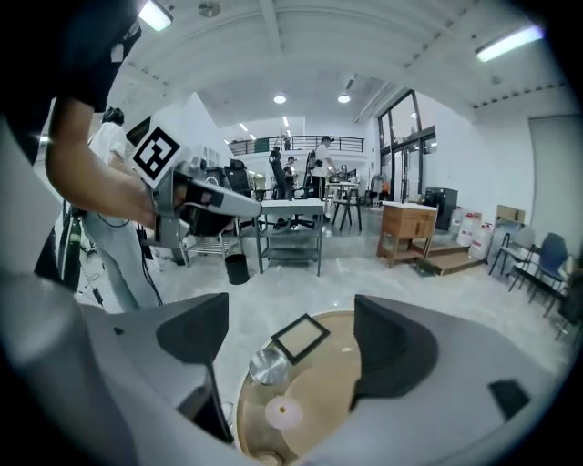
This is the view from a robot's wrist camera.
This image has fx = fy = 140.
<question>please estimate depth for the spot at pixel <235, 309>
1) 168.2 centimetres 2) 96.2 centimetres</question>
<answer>2</answer>
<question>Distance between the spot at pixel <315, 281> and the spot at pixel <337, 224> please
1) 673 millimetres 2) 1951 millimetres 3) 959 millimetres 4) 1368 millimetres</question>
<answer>4</answer>
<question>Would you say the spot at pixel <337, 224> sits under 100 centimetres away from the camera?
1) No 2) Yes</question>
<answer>1</answer>
